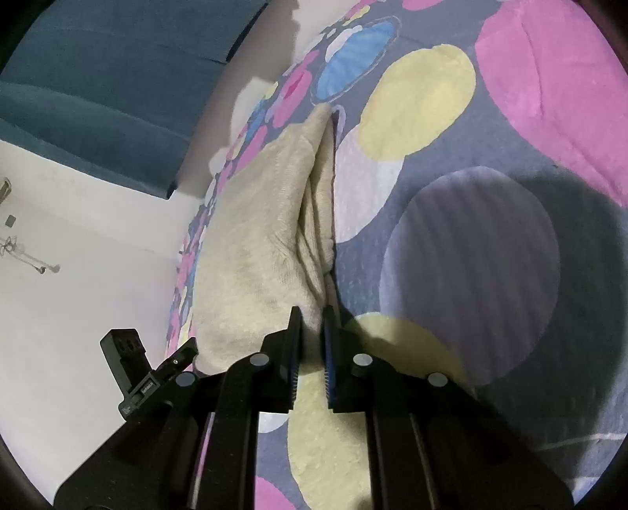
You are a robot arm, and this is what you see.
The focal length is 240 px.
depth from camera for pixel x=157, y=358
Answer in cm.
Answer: 101.1
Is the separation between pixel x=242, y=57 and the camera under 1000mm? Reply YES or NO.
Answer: YES.
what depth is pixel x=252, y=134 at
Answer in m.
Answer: 0.463
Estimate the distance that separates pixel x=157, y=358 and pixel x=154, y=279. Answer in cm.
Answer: 44.3
